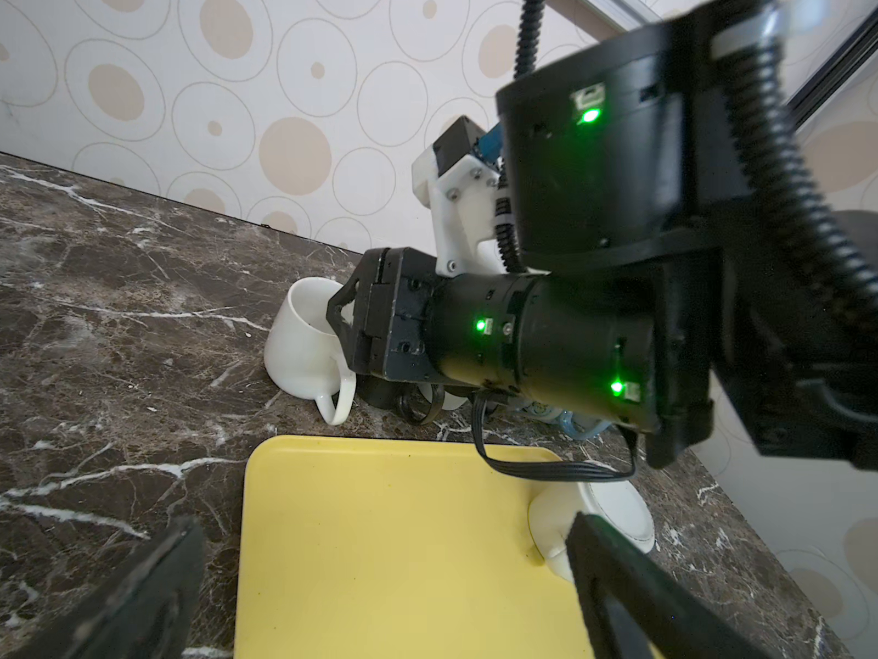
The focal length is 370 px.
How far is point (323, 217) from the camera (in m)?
0.623
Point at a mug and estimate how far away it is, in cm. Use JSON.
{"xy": [305, 364], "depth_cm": 34.6}
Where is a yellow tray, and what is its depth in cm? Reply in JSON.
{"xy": [393, 559], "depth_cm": 30.7}
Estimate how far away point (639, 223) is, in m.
0.111
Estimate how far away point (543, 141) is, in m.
0.114
